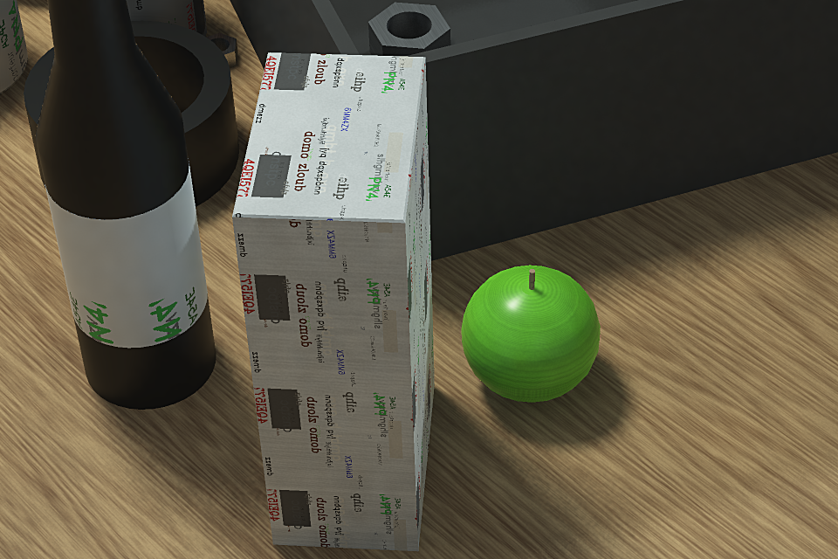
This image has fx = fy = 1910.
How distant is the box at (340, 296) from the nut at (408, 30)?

Measured point to point, the nut at (408, 30) and the box at (340, 296) are 37.0cm apart.

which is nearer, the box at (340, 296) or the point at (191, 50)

Between the box at (340, 296) and the point at (191, 50), the one more in the foreground is the box at (340, 296).

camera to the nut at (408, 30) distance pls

From where the picture was taken, the nut at (408, 30) is about 103.2cm away.

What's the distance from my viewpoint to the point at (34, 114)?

The point at (34, 114) appears at a camera distance of 92.9cm.

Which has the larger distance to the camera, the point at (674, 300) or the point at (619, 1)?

Seen from the camera, of the point at (674, 300) and the point at (619, 1) the further one is the point at (619, 1).

